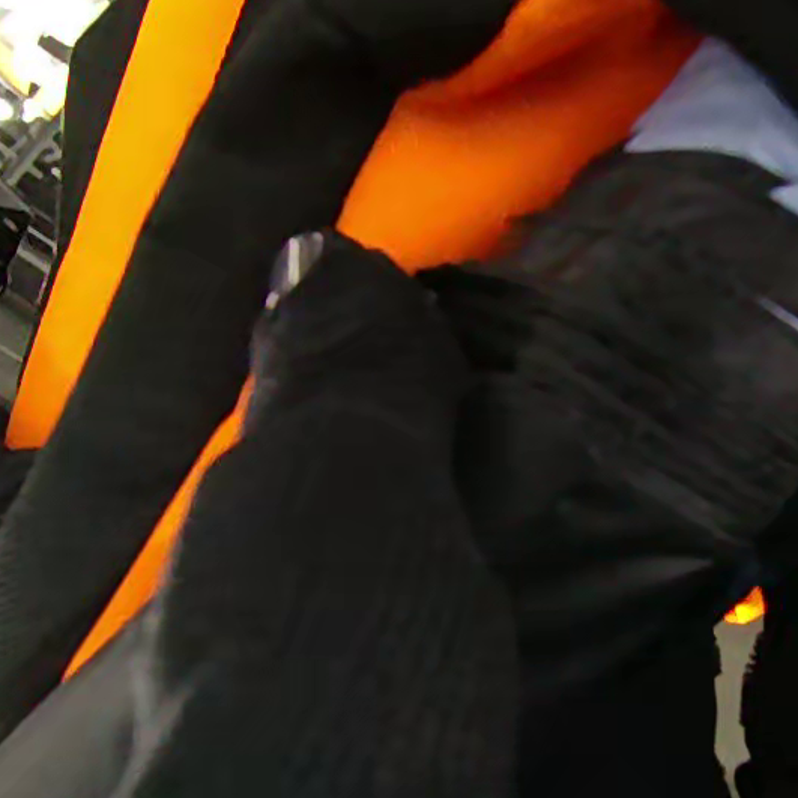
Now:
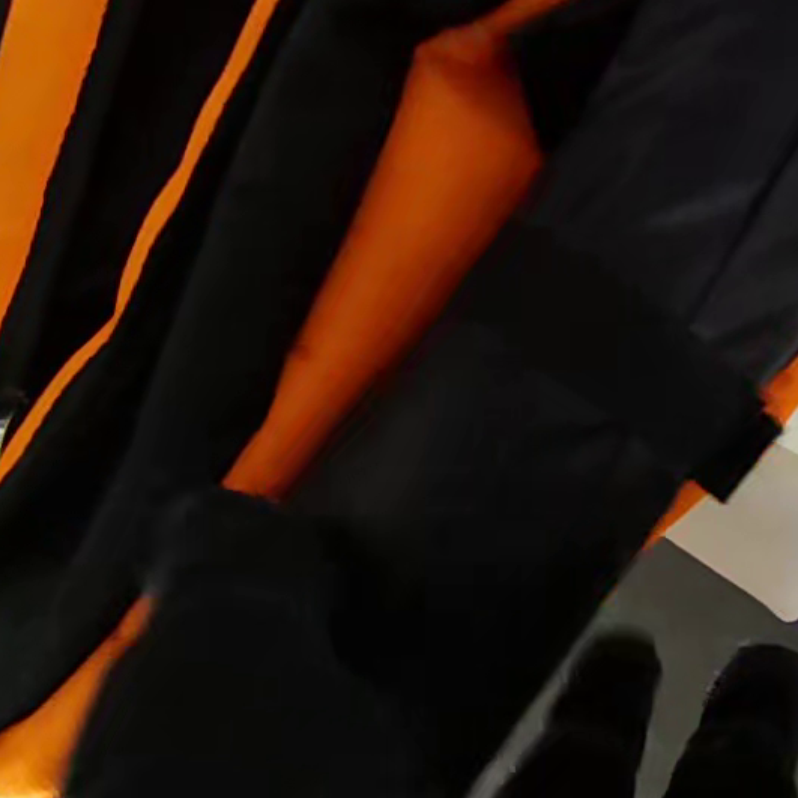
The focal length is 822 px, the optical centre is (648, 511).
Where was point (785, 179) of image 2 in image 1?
moved
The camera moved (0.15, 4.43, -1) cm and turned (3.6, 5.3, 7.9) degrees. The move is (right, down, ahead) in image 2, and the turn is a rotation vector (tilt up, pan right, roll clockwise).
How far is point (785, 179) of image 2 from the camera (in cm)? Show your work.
Match in image 1: it moved, so can't triangulate
Depth ≈ 8.5 cm
